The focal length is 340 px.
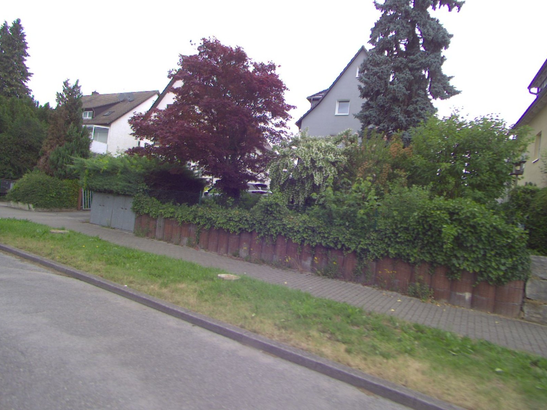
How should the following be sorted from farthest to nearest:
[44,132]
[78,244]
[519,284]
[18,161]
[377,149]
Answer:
[18,161] > [44,132] > [377,149] > [78,244] > [519,284]

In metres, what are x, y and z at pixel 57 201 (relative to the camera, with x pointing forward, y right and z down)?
(16.65, -10.56, -0.15)

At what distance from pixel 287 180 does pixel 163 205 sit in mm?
5201

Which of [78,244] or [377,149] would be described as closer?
[78,244]

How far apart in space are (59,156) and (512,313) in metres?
19.2

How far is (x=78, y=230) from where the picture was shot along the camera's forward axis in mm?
11416

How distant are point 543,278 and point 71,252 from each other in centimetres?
951

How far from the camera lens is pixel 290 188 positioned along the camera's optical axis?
36.5ft

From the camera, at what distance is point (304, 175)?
10.6 metres

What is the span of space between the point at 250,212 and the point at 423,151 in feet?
19.2

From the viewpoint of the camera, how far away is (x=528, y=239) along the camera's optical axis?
637 cm

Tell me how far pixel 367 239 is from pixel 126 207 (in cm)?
891

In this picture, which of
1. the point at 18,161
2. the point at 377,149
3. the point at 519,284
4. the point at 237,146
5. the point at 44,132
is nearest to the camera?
the point at 519,284

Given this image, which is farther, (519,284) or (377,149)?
(377,149)

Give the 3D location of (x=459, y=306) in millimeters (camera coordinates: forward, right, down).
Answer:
(6803, 3818, 1997)

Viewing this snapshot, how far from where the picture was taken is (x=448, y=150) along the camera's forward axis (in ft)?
27.9

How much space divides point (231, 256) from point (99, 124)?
35.2 m

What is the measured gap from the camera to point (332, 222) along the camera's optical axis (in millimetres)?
8553

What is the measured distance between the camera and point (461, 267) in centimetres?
669

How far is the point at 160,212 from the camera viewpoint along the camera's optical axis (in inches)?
451

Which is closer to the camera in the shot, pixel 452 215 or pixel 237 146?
pixel 452 215

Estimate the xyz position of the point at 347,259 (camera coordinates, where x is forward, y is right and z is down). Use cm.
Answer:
(815, 179, 127)

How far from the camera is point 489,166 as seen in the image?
8.55 meters
